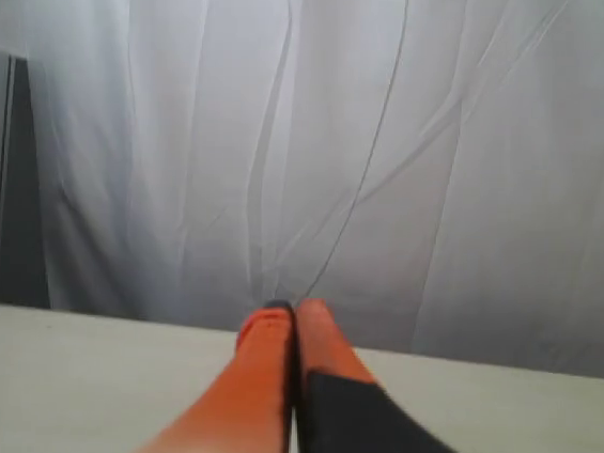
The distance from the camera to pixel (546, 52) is 78.9 centimetres.
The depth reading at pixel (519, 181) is 85.5 centimetres.
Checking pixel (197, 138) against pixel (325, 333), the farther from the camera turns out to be pixel (197, 138).
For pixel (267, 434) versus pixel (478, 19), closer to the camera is pixel (267, 434).
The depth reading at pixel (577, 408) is 73.8 centimetres.
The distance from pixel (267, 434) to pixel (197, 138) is 75.5 centimetres.
